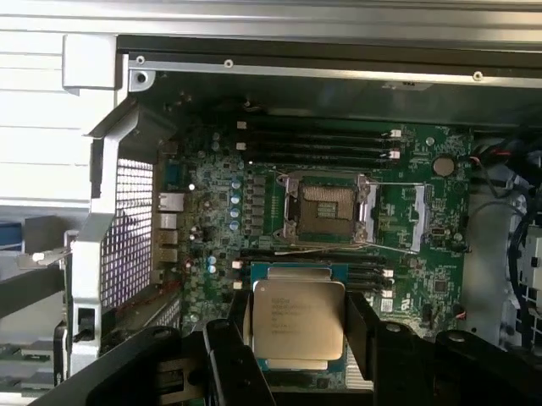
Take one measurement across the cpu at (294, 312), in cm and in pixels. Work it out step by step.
Physical span ≈ 4.4 cm
Endpoints: (294, 264), (294, 369)
Apparent span = 369 − 264 = 105 px
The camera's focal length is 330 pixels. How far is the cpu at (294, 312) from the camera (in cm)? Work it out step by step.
Depth = focal length × physical span / apparent span = 330 × 4.4 / 105 = 13.8 cm
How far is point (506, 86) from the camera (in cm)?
18.6
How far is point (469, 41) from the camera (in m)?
0.35
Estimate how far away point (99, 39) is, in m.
0.19
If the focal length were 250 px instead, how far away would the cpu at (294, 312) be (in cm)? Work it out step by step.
Depth = focal length × physical span / apparent span = 250 × 4.4 / 105 = 10.5 cm
